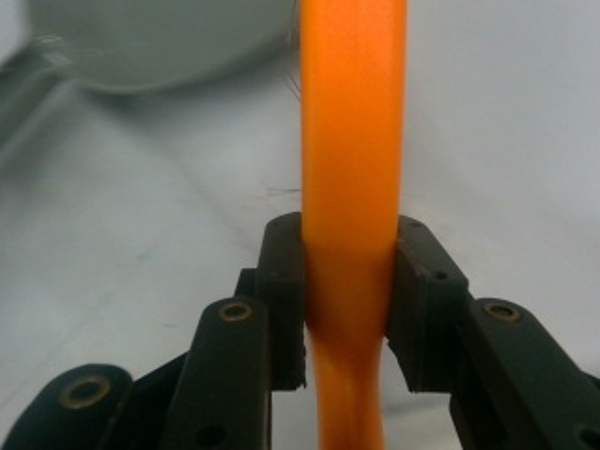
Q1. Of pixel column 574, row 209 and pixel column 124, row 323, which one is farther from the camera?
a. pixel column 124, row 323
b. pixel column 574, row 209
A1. a. pixel column 124, row 323

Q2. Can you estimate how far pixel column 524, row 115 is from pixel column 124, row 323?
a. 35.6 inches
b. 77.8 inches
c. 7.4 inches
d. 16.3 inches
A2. c. 7.4 inches

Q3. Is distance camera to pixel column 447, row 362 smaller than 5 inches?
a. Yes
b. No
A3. a. Yes

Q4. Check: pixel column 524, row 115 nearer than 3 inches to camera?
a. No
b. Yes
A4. a. No

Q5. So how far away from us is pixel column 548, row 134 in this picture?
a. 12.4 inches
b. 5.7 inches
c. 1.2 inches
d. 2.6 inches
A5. b. 5.7 inches

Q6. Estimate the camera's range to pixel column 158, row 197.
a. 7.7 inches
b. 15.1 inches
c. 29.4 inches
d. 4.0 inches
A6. a. 7.7 inches

